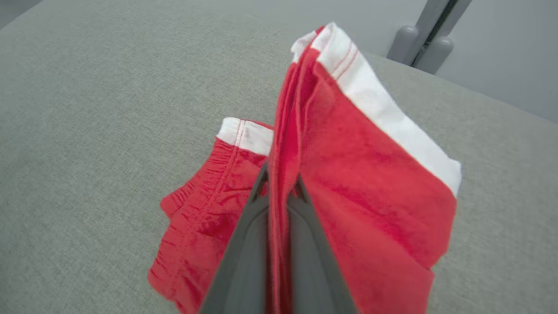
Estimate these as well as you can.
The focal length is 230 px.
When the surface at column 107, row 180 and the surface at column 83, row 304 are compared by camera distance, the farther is the surface at column 107, row 180.
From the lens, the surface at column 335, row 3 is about 18.8 in away.
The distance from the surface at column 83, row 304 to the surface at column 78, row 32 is 13.0 in.
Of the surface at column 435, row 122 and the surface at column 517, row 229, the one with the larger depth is the surface at column 435, row 122.
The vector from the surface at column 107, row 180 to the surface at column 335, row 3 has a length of 20.7 in.
